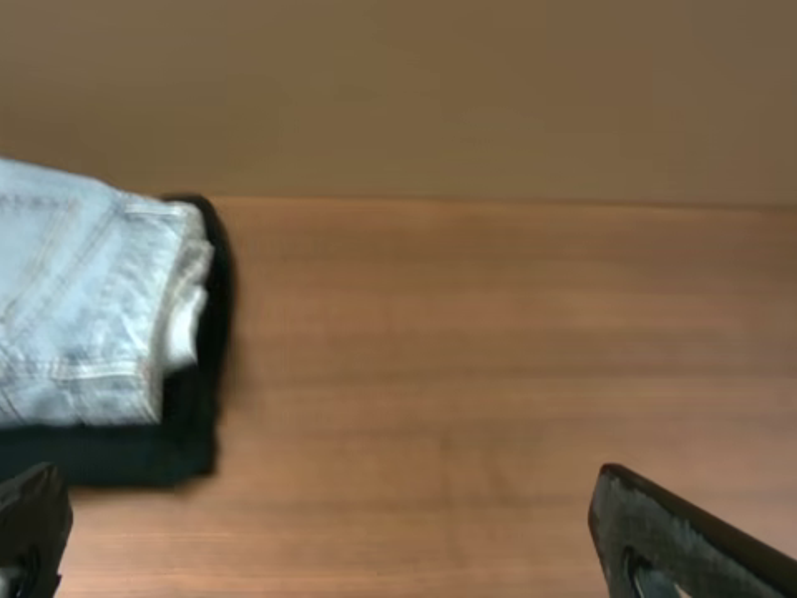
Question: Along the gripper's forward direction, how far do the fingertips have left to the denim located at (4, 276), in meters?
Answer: That'd be 0.254 meters.

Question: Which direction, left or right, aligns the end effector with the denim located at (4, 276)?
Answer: It's left for the denim located at (4, 276).

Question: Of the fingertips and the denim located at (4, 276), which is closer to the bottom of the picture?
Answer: The fingertips are closer to the bottom edge than the denim located at (4, 276).

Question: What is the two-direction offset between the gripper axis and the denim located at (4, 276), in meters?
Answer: Shift 0.219 meters to the left and 0.070 meters down.

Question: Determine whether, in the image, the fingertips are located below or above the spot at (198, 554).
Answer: The fingertips appear above the spot at (198, 554) in the image.

